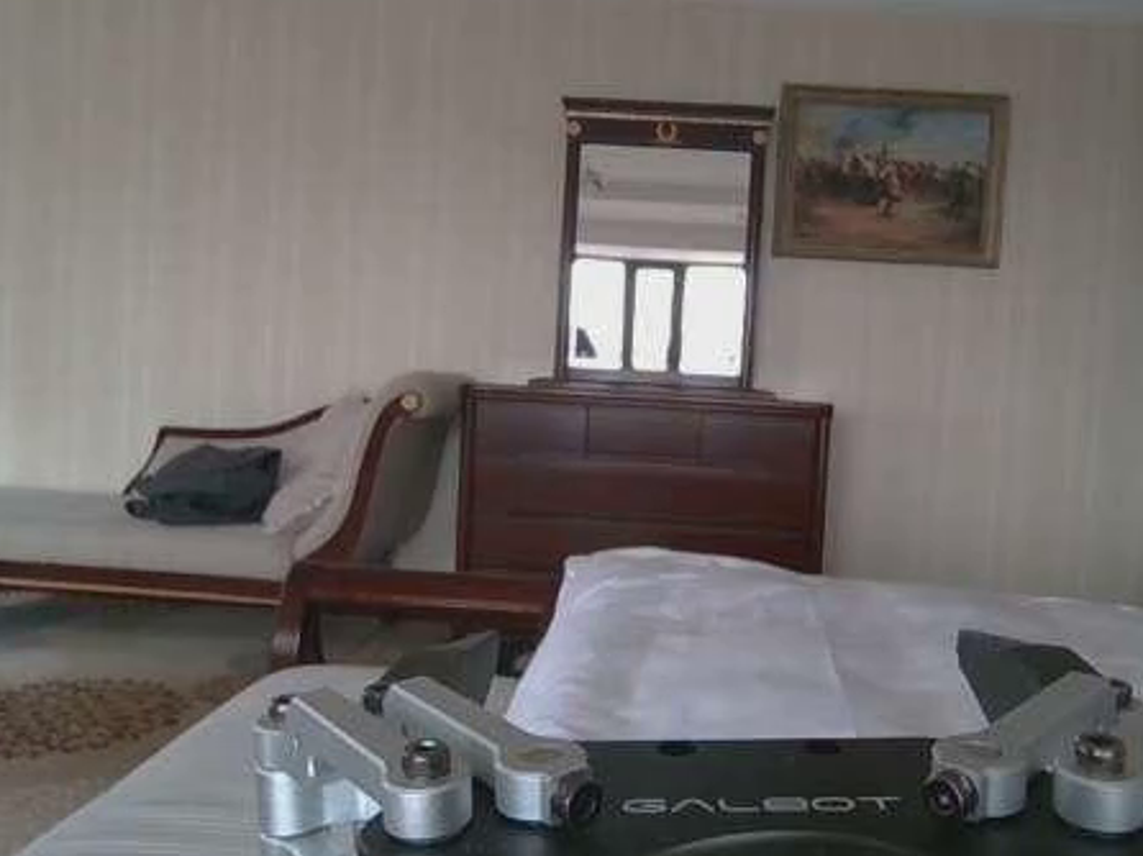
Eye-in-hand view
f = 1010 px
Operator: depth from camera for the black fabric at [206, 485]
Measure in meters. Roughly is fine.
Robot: Approximately 3.12 m
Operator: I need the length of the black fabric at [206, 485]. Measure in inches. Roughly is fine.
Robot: Approximately 19 in
